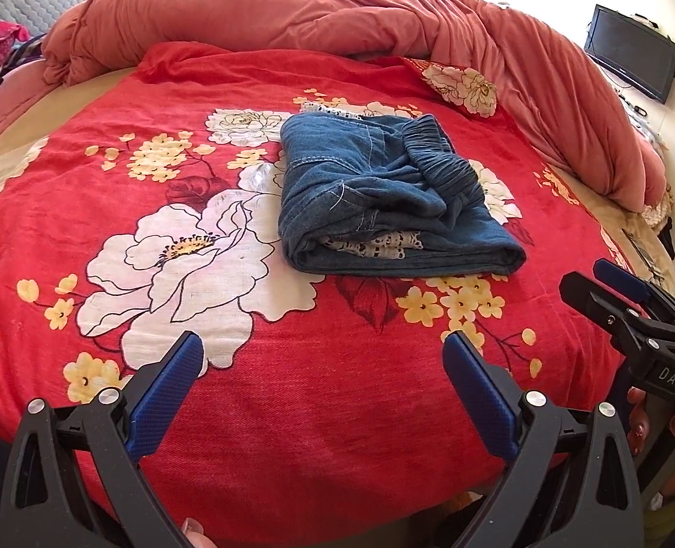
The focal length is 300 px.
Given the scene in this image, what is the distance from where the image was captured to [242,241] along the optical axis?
0.575ft

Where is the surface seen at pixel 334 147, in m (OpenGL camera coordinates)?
(-0.001, 0.086, -0.191)

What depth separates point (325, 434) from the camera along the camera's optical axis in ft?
0.38

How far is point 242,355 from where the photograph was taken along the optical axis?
0.413 ft

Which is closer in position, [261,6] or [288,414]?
[288,414]

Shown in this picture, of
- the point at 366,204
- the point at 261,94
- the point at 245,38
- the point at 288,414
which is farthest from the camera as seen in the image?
the point at 245,38

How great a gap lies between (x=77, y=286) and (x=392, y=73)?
0.59m

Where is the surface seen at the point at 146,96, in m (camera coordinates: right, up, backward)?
(-0.275, 0.255, -0.309)

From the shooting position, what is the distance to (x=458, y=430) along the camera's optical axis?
0.411ft

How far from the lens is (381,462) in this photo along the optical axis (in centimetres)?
11.2

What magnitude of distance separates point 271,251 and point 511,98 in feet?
2.15

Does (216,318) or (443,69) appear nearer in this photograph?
(216,318)

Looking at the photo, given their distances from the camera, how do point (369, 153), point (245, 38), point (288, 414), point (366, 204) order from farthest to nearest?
point (245, 38), point (369, 153), point (366, 204), point (288, 414)

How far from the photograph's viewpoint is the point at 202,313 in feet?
0.44

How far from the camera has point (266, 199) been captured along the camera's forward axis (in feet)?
0.68

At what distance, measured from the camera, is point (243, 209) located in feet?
0.64

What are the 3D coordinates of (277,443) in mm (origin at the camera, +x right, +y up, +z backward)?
(-24, -72, -109)

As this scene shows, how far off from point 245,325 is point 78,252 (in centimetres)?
13.1

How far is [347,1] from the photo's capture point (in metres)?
0.46

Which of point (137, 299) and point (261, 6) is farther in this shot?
point (261, 6)

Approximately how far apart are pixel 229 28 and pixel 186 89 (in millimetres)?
203

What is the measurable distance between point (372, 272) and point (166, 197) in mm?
162

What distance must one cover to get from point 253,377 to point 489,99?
61.7 cm
